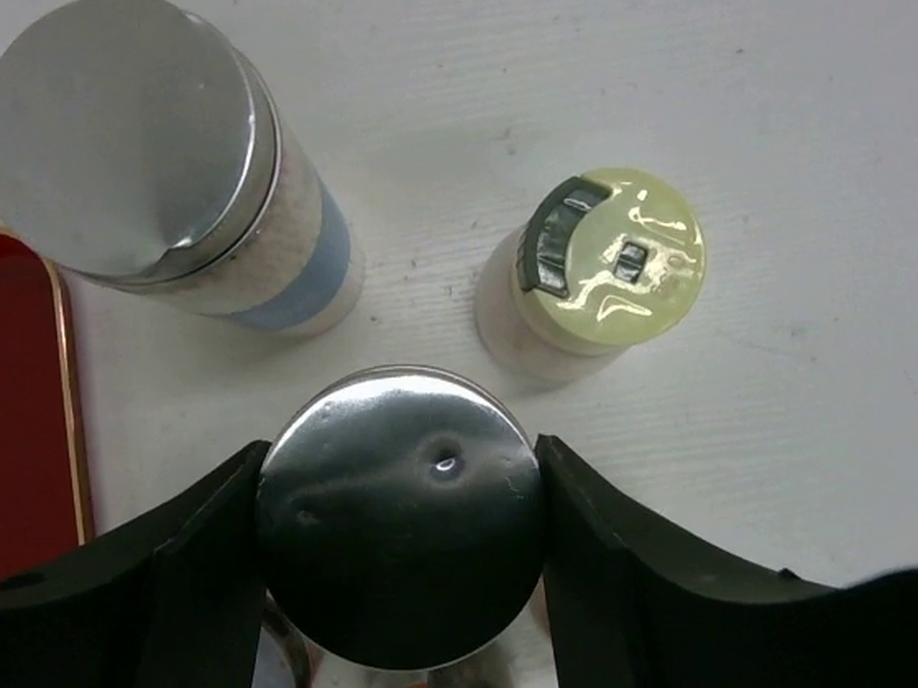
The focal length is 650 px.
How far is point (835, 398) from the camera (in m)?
0.265
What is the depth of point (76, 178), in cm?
12.4
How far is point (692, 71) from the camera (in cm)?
27.0
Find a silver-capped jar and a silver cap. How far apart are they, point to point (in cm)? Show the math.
Silver-capped jar: pixel (140, 158), depth: about 12.4 cm
Silver cap: pixel (403, 511), depth: about 12.1 cm
Offset across the image: about 8.5 cm
Depth offset = 12.4 - 12.1 = 0.3 cm
Total distance = sqrt(offset across the image^2 + depth offset^2) = sqrt(8.5^2 + 0.3^2) = 8.5 cm
